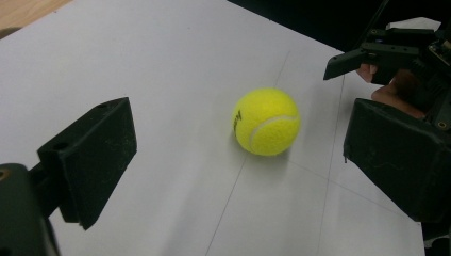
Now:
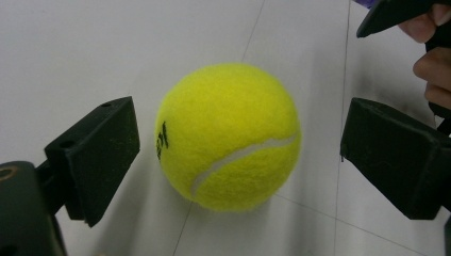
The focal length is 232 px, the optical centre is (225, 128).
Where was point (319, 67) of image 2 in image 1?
[321, 96]
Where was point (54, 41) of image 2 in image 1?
[178, 79]
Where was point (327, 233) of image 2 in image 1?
[321, 185]
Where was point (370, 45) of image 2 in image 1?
[360, 83]
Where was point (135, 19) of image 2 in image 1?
[214, 69]
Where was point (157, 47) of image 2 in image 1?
[226, 83]
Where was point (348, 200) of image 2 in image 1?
[337, 171]
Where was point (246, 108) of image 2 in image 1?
[273, 102]
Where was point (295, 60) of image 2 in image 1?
[305, 91]
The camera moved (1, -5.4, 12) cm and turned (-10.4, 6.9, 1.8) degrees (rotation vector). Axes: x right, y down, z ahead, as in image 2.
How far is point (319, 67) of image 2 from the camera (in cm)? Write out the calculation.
Match in image 1: (321, 96)
Lens distortion: small
Corrected for the turn = (321, 96) rotated by (10.4, -6.9, -1.8) degrees = (291, 51)
Disparity in x = 291 - 319 = -28 px
Pixels from centre = 291 - 225 = 66 px
Depth = (focal length * move right - pixels from centre * move ahead) / disparity = (232 * 1 - 66 * 12) / (-28) = (232 - 792) / (-28) = -560 / (-28) = 20.0 cm
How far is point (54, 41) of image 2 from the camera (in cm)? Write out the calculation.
Match in image 1: (178, 79)
Lens distortion: small
Corrected for the turn = (178, 79) rotated by (10.4, -6.9, -1.8) degrees = (142, 32)
Disparity in x = 142 - 54 = 88 px
Pixels from centre = 142 - 225 = -83 px
Depth = (focal length * move right - pixels from centre * move ahead) / disparity = (232 * 1 - (-83) * 12) / 88 = (232 - (-996)) / 88 = 1228 / 88 = 14.0 cm
